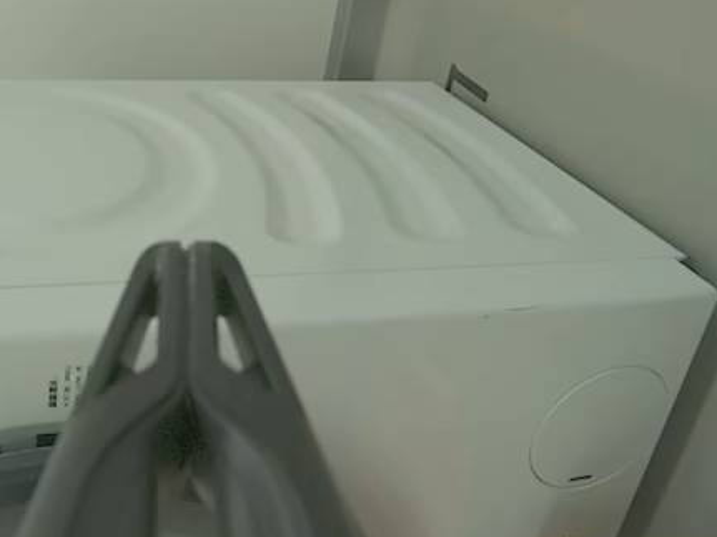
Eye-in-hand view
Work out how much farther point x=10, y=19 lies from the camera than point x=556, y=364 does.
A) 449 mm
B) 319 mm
B
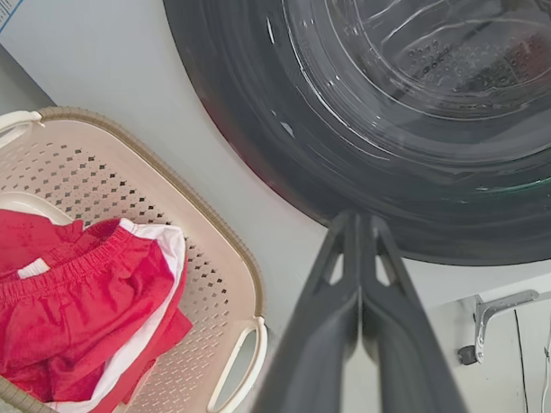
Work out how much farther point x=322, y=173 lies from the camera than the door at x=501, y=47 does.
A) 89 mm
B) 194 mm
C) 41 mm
A
